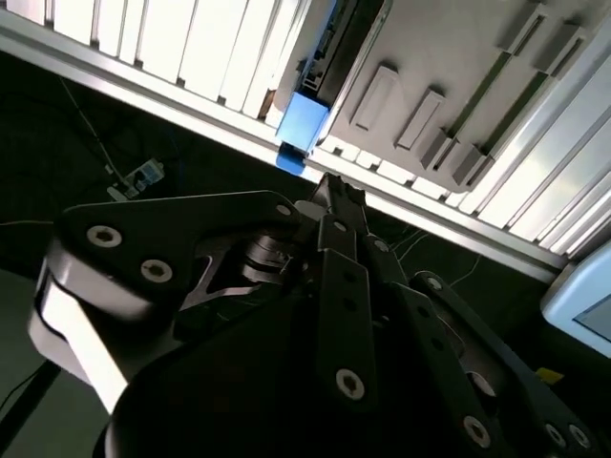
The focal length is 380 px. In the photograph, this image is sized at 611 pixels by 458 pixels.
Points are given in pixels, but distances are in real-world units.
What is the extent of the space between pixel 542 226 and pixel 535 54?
180 mm

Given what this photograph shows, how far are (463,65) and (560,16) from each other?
0.072 m

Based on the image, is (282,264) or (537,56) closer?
(282,264)

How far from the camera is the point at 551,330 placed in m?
1.609

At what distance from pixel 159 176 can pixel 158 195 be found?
0.281 ft

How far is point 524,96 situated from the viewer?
0.315m

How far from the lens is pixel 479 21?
0.293 m

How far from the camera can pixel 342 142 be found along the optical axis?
362 mm

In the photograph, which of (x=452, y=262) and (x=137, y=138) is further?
(x=452, y=262)

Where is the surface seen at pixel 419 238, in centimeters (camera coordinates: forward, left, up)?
(142.2, -43.5, -4.2)

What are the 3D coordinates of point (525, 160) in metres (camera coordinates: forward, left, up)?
(0.358, -0.212, 0.063)

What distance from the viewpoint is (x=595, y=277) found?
1.243 feet

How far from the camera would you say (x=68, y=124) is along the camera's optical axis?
1.263 meters

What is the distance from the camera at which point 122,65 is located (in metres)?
0.339

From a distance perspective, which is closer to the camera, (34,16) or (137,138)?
(34,16)

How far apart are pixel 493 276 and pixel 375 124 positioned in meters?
1.372

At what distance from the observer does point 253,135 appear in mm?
371

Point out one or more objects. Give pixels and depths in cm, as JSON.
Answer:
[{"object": "disk", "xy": [303, 124], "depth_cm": 19.5}]
